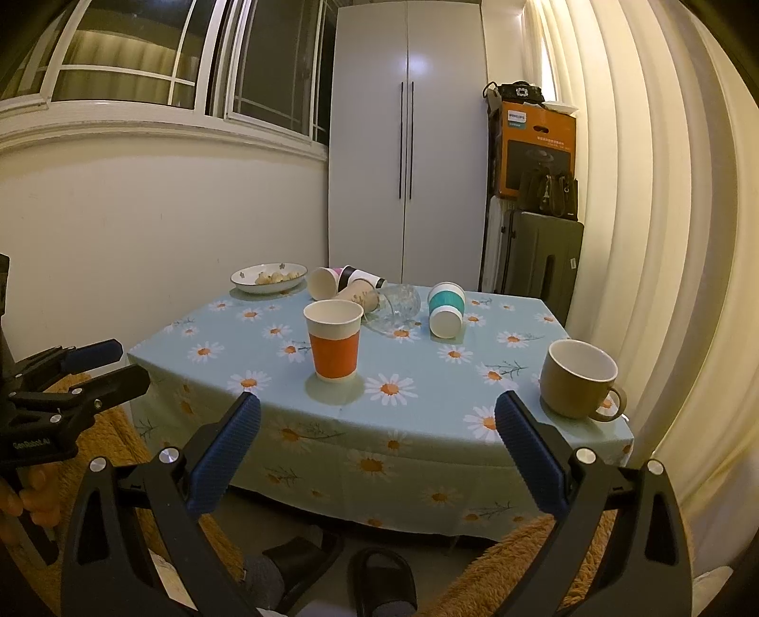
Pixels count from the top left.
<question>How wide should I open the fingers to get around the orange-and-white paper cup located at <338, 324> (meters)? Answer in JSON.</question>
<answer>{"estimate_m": 0.057}</answer>
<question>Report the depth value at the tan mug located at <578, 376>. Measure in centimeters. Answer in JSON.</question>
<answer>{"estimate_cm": 25.2}</answer>
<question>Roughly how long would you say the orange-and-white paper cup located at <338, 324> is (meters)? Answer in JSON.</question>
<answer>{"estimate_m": 0.106}</answer>
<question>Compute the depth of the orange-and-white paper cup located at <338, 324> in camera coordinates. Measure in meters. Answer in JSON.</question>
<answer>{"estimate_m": 0.320}</answer>
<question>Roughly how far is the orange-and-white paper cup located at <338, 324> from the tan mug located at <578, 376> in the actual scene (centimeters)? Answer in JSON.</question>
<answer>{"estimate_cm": 27.2}</answer>
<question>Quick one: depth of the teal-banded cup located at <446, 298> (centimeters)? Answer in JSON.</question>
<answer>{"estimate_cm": 48.8}</answer>
